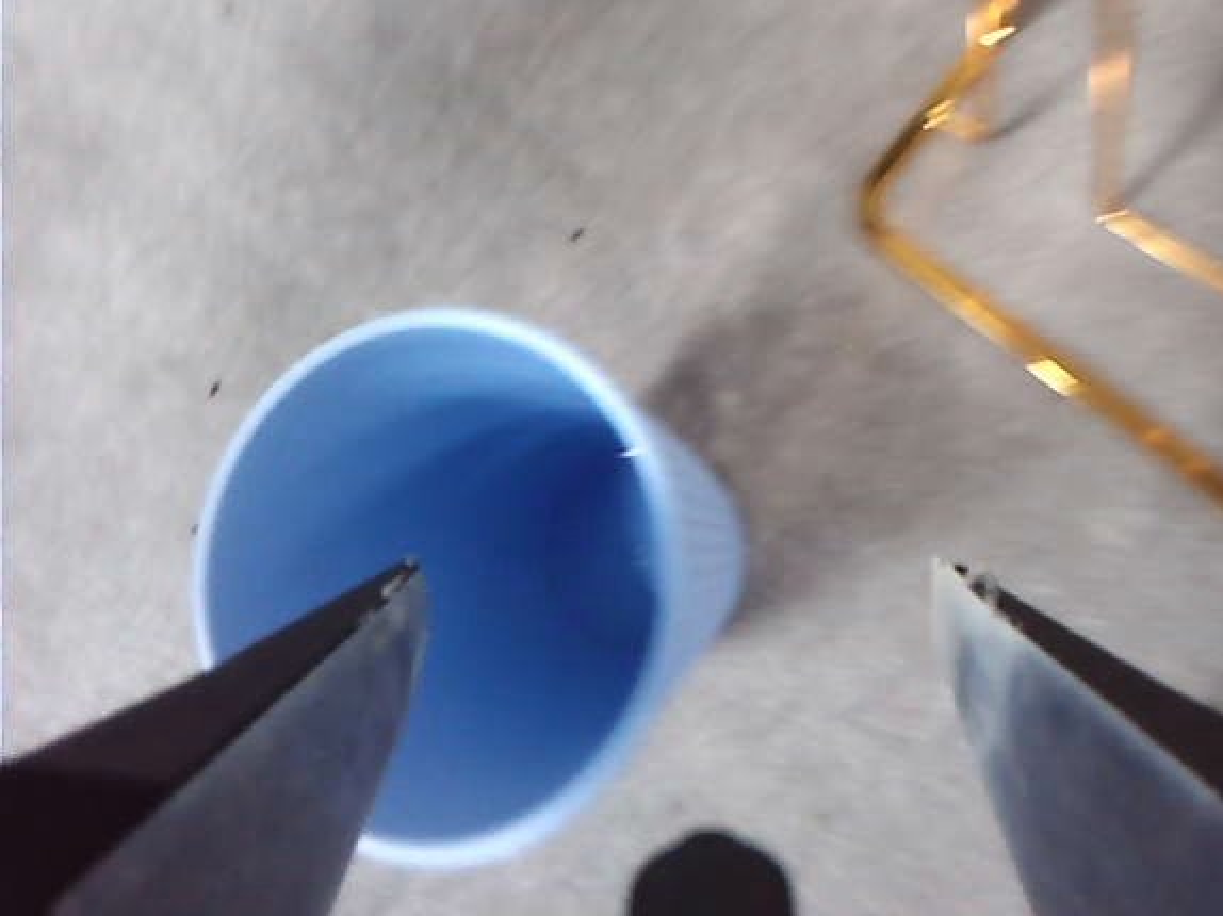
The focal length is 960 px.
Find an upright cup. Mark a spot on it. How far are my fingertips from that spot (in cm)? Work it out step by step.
Where the fingertips would meet: pixel (706, 632), depth ≈ 12.3 cm
Upright cup: pixel (459, 576), depth ≈ 21.4 cm
Forward = object depth - fingertip depth = 21.4 - 12.3 = 9.1 cm
Right of the fingertips ≈ -5.4 cm
Down from the fingertips ≈ 0.9 cm
Total distance = sqrt(forward^2 + right^2 + down^2) = sqrt(9.1^2 + (-5.4)^2 + 0.9^2) = 10.6 cm
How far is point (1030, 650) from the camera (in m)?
0.107
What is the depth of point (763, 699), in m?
0.237
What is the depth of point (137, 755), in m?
0.078
